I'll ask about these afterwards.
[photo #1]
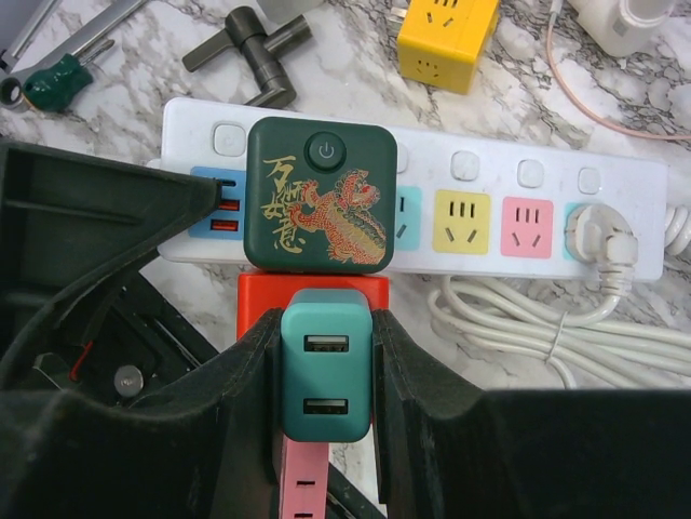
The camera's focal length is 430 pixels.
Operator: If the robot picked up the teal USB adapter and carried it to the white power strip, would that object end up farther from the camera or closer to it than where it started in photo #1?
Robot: farther
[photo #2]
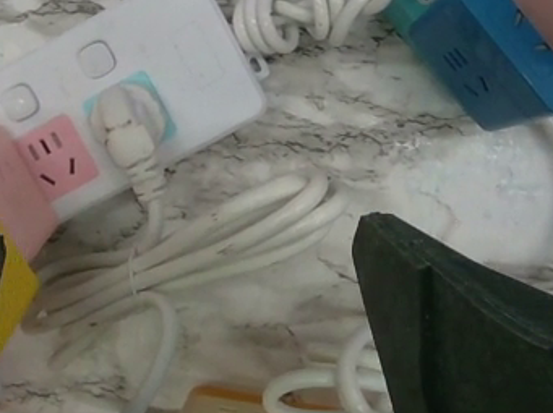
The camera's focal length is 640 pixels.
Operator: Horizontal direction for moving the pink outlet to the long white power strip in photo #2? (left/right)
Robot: right
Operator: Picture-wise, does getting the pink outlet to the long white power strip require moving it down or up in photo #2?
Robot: up
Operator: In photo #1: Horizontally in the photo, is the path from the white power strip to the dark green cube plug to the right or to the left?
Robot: left
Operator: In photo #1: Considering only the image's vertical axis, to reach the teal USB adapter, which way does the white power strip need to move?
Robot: down
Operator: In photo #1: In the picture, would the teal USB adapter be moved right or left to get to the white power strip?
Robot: right
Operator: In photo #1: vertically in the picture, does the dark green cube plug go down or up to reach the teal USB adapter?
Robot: down
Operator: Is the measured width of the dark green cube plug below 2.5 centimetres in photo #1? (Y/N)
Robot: N
